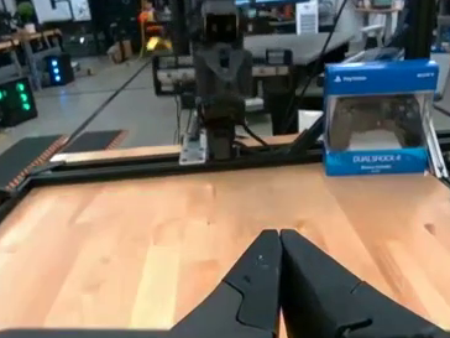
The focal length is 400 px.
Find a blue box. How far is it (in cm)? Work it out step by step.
Pixel: (377, 92)
Edges: (381, 62), (381, 173)
Span in the image = 173 − 62 = 111 px
Physical span ≈ 18.7 cm
Distance = focal length × physical span / span in the image = 400 × 18.7 / 111 = 67.4 cm
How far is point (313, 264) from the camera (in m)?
0.083
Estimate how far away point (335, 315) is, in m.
0.063
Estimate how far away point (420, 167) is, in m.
0.691
